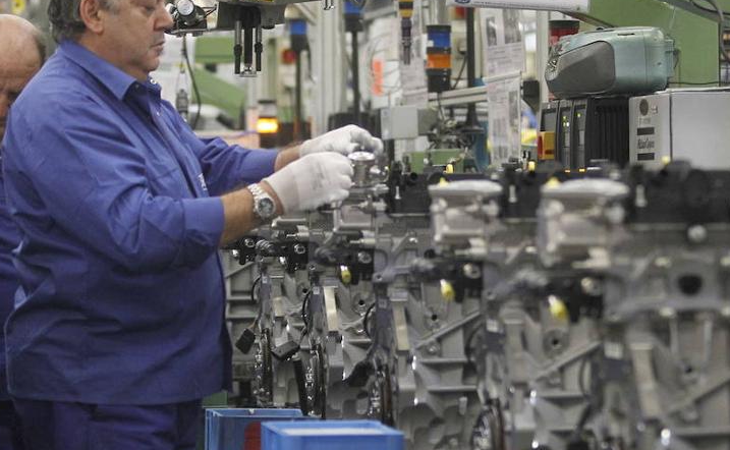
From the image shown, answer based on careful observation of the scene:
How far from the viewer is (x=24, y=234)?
414 centimetres

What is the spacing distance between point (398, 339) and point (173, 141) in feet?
2.31

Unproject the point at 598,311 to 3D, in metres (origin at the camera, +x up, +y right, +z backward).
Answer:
(-0.15, 0.40, -3.13)

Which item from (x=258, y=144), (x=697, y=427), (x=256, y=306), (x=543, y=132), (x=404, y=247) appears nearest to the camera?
(x=697, y=427)

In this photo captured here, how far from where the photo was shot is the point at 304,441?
3.75 m

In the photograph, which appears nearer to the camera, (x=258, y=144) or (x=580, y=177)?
(x=580, y=177)

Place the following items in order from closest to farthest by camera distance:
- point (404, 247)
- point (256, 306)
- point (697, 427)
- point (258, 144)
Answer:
point (697, 427) < point (404, 247) < point (256, 306) < point (258, 144)

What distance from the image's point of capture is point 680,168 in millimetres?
2952

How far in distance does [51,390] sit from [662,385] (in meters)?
1.59

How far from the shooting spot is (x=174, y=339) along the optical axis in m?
4.08

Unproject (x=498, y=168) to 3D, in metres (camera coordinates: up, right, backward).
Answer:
(0.16, 0.37, -5.06)

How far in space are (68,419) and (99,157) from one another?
58cm

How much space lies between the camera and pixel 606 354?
3050mm

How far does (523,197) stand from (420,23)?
4.49m

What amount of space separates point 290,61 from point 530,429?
27.9 ft

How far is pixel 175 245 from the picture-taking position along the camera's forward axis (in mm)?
3862

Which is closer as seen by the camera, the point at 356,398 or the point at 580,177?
the point at 580,177

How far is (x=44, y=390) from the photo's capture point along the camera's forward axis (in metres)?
4.04

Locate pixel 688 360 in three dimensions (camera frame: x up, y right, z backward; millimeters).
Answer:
(-218, 520, -2947)

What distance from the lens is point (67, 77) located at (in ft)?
13.5

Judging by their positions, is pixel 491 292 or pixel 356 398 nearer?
pixel 491 292

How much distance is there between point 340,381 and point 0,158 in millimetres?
1238

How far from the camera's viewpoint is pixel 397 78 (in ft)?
32.8
